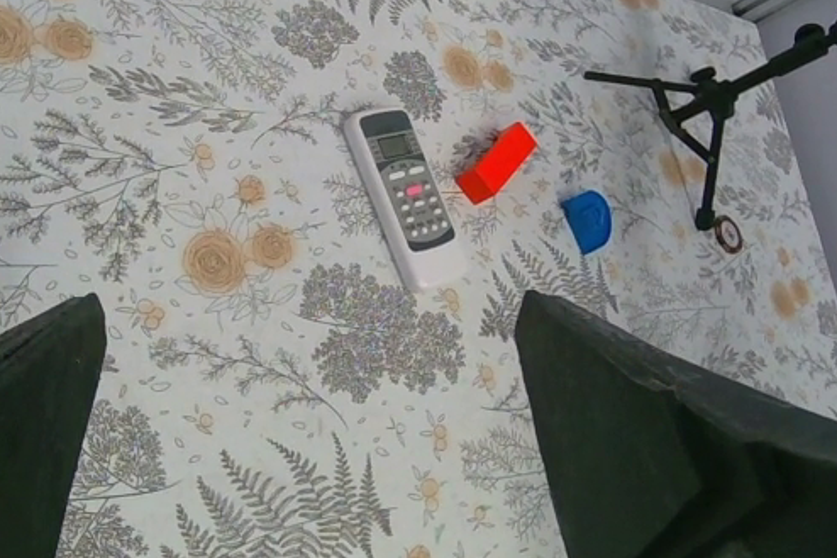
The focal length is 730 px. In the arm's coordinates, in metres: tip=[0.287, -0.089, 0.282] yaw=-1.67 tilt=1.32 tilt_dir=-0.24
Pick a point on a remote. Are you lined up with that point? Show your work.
Remote: at (397, 177)
Spot straight below the gripper: (57, 441)
Offset right in the image ≈ 0.199 m
Offset up in the image ≈ 0.189 m
Image right, in the arm's axes = (cos(yaw), sin(yaw)) = (cos(-1.67), sin(-1.67)) = (-0.099, -0.995)
Image up, in the arm's axes = (-sin(yaw), cos(yaw)) = (0.995, -0.099)
Move = offset right × image right + offset up × image up = 0.199 × (-0.099, -0.995) + 0.189 × (0.995, -0.099) = (0.168, -0.217) m
Goal = tip + move = (0.287, -0.089) + (0.168, -0.217) = (0.455, -0.306) m
Length of the move = √(0.168² + (-0.217)²) = 0.274 m
Lined up (within 0.02 m)? 0.274 ≥ 0.02, so no
